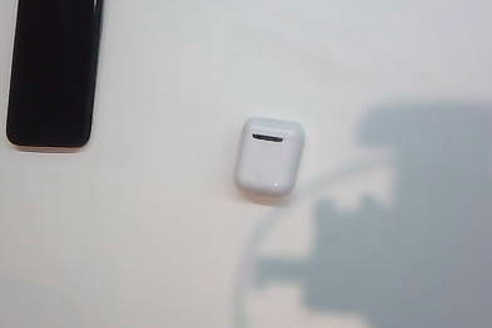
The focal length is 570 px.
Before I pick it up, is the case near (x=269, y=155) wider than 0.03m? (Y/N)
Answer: Y
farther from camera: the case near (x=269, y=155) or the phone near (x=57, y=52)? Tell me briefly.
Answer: The phone is the farther one.
